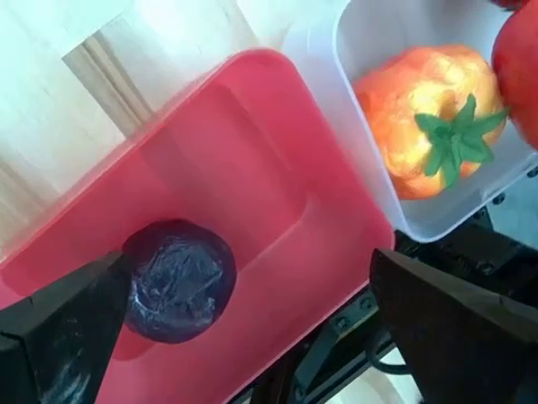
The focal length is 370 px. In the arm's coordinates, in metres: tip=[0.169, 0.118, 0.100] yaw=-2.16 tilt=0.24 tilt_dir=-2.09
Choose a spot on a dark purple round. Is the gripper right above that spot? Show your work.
Dark purple round: at (181, 282)
Where the gripper would land: (190, 175)
Gap right in the image: about -0.014 m
Gap up in the image: about -0.036 m
Image right, in the arm's axes = (cos(yaw), sin(yaw)) = (cos(-2.16), sin(-2.16)) = (-0.556, -0.831)
Image up, in the arm's axes = (-sin(yaw), cos(yaw)) = (0.831, -0.556)
Move = gap right * image right + gap up * image up = -0.014 * (-0.556, -0.831) + (-0.036) * (0.831, -0.556) = (-0.022, 0.032) m
Target = tip + move = (0.169, 0.118) + (-0.022, 0.032) = (0.147, 0.150) m
Length of the move = sqrt((-0.022)^2 + 0.032^2) = 0.039 m
Lined up (within 0.02 m)? 0.039 >= 0.02, so no
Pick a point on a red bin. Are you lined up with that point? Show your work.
Red bin: at (224, 147)
Where the gripper would land: (190, 175)
Gap right in the image: about 0.020 m
Gap up in the image: about 0.015 m
Image right, in the arm's axes = (cos(yaw), sin(yaw)) = (cos(-2.16), sin(-2.16)) = (-0.556, -0.831)
Image up, in the arm's axes = (-sin(yaw), cos(yaw)) = (0.831, -0.556)
Move = gap right * image right + gap up * image up = 0.020 * (-0.556, -0.831) + 0.015 * (0.831, -0.556) = (0.001, -0.025) m
Target = tip + move = (0.169, 0.118) + (0.001, -0.025) = (0.170, 0.093) m
Length of the move = sqrt(0.001^2 + (-0.025)^2) = 0.025 m
Lined up (within 0.02 m)? 0.025 >= 0.02, so no
